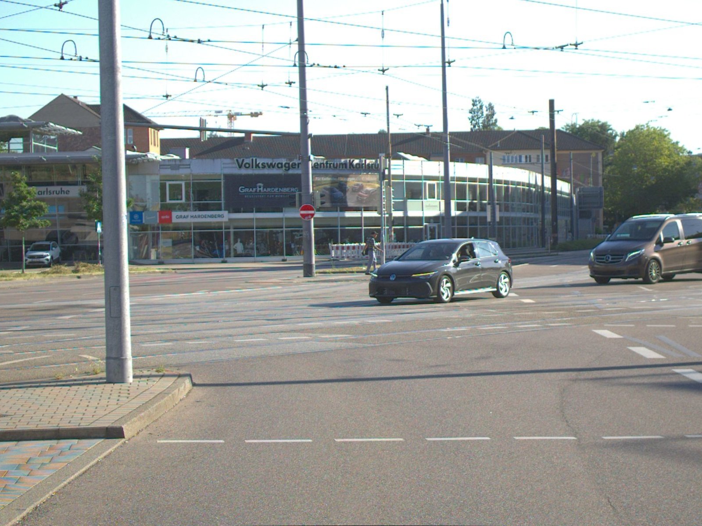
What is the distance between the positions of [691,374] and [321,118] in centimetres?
3968

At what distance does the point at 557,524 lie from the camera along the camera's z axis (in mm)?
8308

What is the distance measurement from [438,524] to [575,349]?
1244 centimetres

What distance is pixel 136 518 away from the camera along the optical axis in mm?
8415

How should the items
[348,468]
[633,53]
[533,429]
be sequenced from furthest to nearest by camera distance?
[633,53] > [533,429] > [348,468]

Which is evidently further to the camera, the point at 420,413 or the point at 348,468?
the point at 420,413

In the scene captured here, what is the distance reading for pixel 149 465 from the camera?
10.5 m

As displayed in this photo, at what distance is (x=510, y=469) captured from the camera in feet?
33.9

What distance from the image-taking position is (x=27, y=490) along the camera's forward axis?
9.17 meters

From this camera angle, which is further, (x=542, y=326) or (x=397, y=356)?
(x=542, y=326)

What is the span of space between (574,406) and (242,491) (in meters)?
5.47

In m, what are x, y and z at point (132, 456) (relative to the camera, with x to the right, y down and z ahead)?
(-1.56, 1.38, 10.75)

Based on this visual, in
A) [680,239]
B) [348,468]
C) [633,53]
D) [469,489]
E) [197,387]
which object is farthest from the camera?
[680,239]

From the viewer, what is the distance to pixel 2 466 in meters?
10.2

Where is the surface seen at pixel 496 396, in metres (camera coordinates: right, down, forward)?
(1.47, 1.33, 15.15)

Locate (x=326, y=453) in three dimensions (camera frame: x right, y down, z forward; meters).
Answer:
(-0.18, 1.39, 11.02)

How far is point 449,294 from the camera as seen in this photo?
1316 inches

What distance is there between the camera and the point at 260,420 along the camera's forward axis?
42.8 ft

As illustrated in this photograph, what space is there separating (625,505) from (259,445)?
11.4 ft

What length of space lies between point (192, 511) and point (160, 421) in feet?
13.0

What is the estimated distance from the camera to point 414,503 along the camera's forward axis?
29.3 ft

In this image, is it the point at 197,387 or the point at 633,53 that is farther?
the point at 633,53

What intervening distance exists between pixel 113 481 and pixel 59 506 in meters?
0.92
